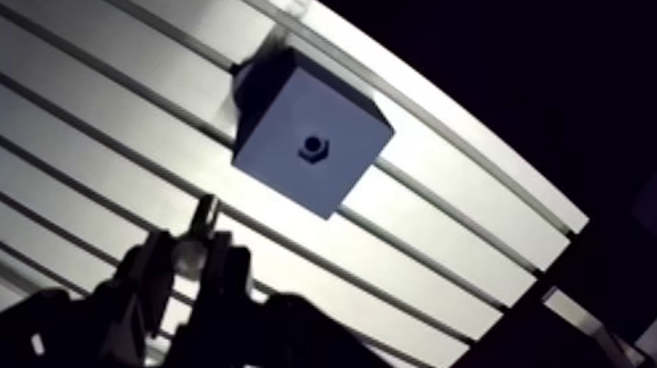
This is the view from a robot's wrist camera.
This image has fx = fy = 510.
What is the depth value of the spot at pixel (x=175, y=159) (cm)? 37.9 centimeters.
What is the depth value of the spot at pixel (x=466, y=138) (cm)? 39.6 centimeters.
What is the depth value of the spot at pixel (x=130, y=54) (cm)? 34.0 centimeters.
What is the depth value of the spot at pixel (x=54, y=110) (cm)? 35.5 centimeters.
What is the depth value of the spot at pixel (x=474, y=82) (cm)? 103.9 centimeters.
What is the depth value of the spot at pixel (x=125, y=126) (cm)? 36.3 centimeters.
